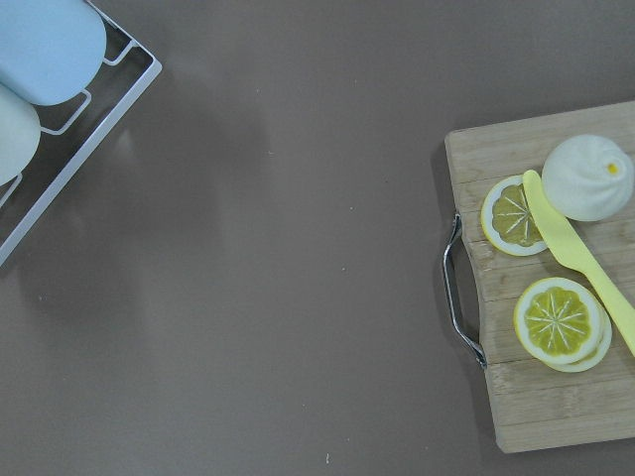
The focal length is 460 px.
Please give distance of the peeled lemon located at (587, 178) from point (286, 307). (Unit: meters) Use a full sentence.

The peeled lemon located at (587, 178) and point (286, 307) sit about 0.228 m from each other.

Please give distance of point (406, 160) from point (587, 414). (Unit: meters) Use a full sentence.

Point (406, 160) and point (587, 414) sit about 0.224 m from each other.

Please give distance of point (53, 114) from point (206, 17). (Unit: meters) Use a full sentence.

Point (53, 114) and point (206, 17) sit about 0.150 m from each other.

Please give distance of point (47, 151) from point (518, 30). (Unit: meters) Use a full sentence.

Point (47, 151) and point (518, 30) sit about 0.392 m from each other.

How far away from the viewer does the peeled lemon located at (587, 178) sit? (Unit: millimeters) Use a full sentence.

The peeled lemon located at (587, 178) has a depth from the camera of 298 mm.

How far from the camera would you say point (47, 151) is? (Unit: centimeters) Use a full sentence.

Along the camera's viewing axis, point (47, 151) is 38.1 cm out.

